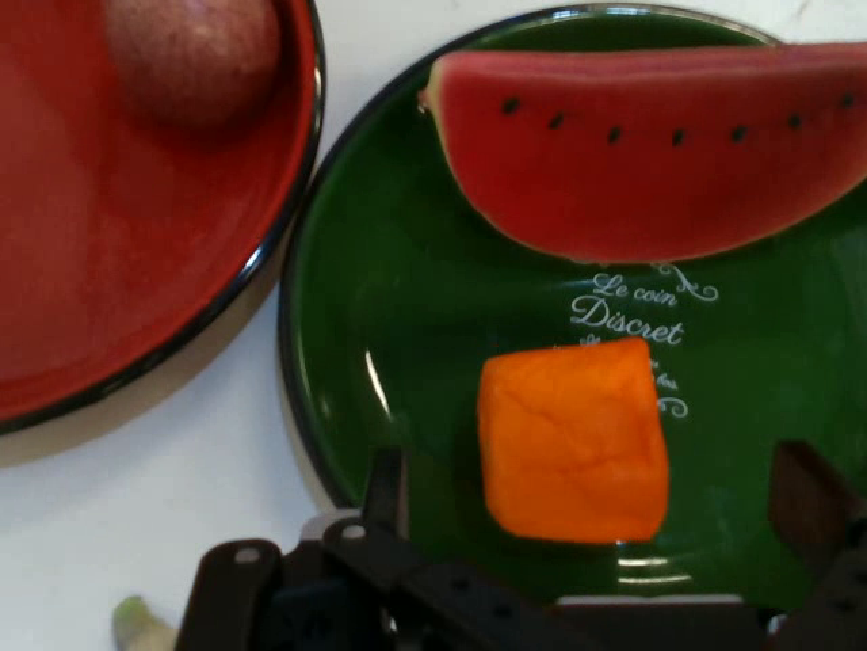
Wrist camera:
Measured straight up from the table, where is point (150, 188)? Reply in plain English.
Its height is 0 centimeters.
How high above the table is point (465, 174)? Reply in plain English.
It's 6 centimeters up.
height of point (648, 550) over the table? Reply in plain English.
It's 0 centimeters up.
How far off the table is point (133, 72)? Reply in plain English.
It's 4 centimeters up.
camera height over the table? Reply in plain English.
The camera is at 28 centimeters.
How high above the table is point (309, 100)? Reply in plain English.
It's 4 centimeters up.
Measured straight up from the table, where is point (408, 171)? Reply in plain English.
It's 2 centimeters up.
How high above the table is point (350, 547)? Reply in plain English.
It's 15 centimeters up.
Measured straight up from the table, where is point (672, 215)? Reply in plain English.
It's 3 centimeters up.
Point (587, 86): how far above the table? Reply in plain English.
Its height is 8 centimeters.
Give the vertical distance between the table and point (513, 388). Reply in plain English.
Its height is 6 centimeters.
